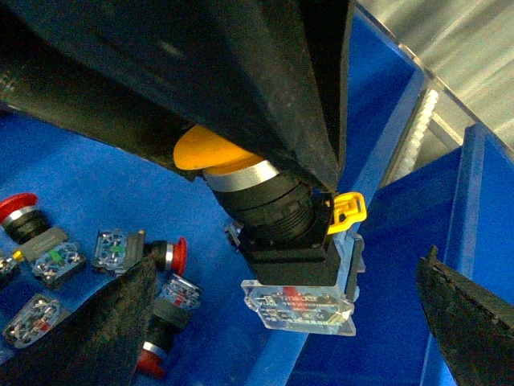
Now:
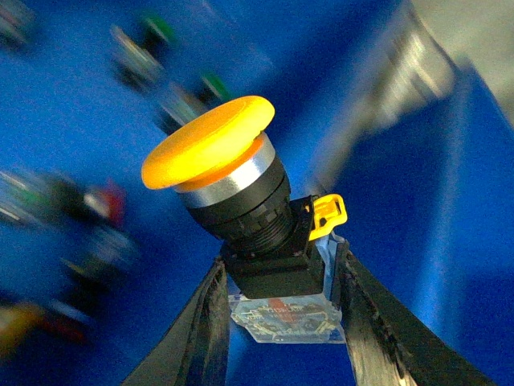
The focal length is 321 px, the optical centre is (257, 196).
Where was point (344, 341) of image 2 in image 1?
on the gripper
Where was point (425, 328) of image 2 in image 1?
on the gripper
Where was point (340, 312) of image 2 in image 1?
on the gripper
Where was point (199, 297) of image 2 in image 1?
on the gripper
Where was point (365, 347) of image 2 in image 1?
on the gripper
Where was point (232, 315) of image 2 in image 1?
on the gripper
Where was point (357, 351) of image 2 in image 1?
on the gripper
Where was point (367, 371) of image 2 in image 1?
on the gripper
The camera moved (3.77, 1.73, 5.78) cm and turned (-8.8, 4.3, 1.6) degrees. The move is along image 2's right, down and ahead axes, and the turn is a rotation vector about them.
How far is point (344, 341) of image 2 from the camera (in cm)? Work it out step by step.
Same point in image 1: it moves with the camera, so can't triangulate
Depth ≈ 10.0 cm
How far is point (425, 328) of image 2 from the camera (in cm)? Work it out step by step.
Same point in image 1: it moves with the camera, so can't triangulate
Depth ≈ 6.9 cm
